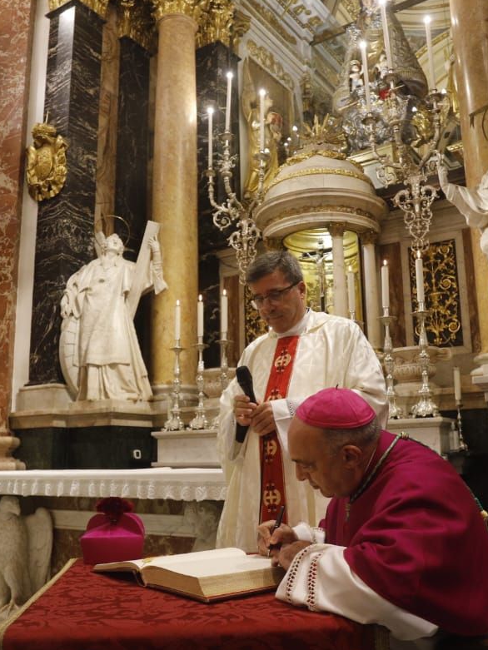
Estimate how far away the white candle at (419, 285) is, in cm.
417.6
